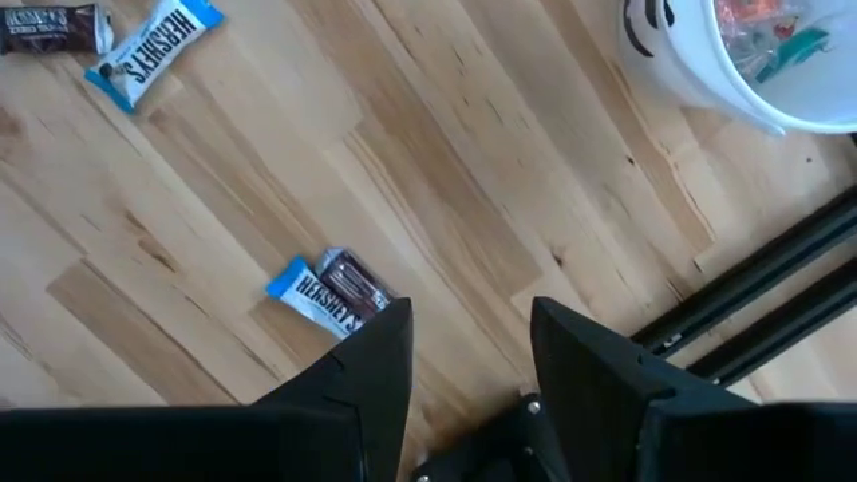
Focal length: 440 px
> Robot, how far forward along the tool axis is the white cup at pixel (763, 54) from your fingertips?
I'd say 16.8 cm.
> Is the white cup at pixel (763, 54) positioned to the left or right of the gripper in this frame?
The answer is right.
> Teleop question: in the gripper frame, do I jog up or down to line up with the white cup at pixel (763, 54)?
You'd move up.
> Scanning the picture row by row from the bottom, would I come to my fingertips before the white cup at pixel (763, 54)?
Yes.
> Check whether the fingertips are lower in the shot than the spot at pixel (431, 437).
No.
